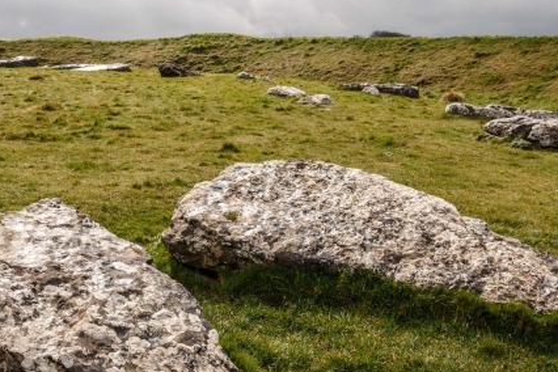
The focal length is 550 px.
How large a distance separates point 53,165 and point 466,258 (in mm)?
19230

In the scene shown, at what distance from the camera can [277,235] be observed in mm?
13954

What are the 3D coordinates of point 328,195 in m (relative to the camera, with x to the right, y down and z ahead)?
(1.39, 0.28, 15.63)

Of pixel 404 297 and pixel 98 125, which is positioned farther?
pixel 98 125

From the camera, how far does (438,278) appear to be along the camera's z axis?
42.3 ft

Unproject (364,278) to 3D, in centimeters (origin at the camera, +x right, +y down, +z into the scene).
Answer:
(204, 221, 1315)

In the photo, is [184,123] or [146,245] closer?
[146,245]

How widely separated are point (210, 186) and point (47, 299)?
6719mm

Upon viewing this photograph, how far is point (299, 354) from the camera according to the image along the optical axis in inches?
439

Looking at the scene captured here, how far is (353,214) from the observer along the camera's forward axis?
48.3 ft

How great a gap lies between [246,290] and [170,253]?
2.59m

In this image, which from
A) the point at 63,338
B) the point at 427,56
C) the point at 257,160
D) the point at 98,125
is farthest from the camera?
the point at 427,56

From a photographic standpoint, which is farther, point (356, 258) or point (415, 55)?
point (415, 55)

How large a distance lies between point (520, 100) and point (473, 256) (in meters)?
49.6

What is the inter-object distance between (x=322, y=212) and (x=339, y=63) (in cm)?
6741

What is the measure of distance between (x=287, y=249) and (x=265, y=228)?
910 mm

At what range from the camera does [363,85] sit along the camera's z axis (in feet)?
183

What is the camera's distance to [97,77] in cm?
5448

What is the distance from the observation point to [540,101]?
2243 inches

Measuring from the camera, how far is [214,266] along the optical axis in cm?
1401

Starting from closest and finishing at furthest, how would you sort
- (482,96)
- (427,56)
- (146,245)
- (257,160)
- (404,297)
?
(404,297)
(146,245)
(257,160)
(482,96)
(427,56)

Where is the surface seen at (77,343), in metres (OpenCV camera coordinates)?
(-3.32, 2.61, 8.92)

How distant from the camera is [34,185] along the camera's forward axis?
71.5ft
